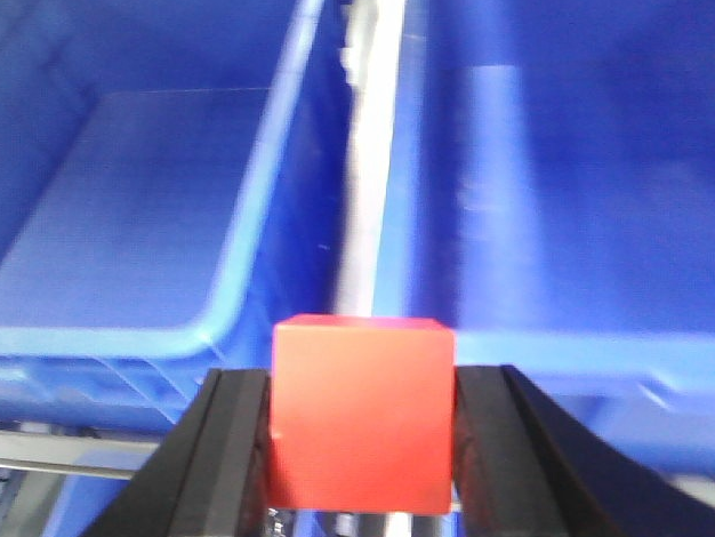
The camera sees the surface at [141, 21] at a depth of 0.585 m.
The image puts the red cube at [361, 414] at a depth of 0.101 m.
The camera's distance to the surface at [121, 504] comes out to 0.074 m.
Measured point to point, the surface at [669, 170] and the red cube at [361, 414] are 0.498 m apart.
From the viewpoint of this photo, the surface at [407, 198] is 0.302 m away.
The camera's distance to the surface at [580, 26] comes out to 0.578 m.
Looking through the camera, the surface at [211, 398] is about 0.099 m away.
